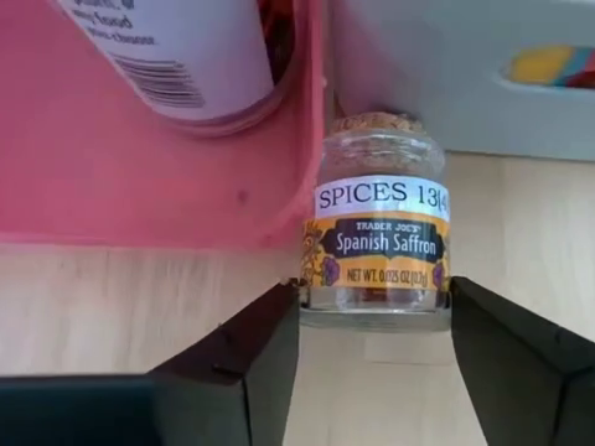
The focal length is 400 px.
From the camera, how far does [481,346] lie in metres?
0.080

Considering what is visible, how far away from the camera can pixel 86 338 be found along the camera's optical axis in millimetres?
122

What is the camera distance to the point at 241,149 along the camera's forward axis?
0.131 metres

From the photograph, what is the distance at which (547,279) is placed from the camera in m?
0.119

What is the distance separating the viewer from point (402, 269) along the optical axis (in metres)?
0.088

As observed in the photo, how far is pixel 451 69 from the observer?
86 mm

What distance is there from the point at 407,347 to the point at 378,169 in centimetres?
5.7

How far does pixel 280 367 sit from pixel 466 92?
0.076m

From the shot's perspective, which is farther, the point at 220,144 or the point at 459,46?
the point at 220,144

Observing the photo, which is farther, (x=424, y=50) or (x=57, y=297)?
(x=57, y=297)

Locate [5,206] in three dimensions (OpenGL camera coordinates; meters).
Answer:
(-0.089, 0.005, -0.131)

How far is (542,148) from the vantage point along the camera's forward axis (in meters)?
0.119

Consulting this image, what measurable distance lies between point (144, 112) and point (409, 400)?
0.404 feet

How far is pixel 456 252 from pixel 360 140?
0.172ft

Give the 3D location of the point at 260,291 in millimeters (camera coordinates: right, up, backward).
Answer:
(-11, -21, -123)

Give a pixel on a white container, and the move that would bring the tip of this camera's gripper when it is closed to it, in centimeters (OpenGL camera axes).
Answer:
(177, 56), offset (-4.8, 5.6, 1.5)

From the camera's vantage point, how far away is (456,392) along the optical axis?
0.113 m

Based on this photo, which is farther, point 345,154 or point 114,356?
point 114,356
